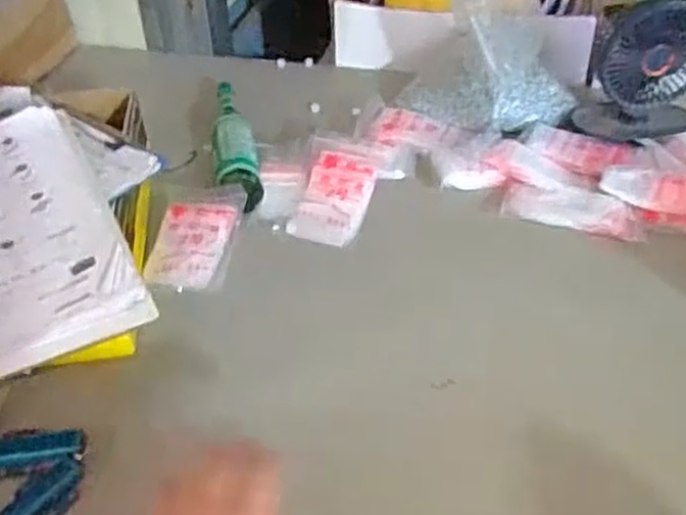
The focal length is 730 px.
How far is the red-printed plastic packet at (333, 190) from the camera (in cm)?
78.0
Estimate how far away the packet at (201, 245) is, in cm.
73.1
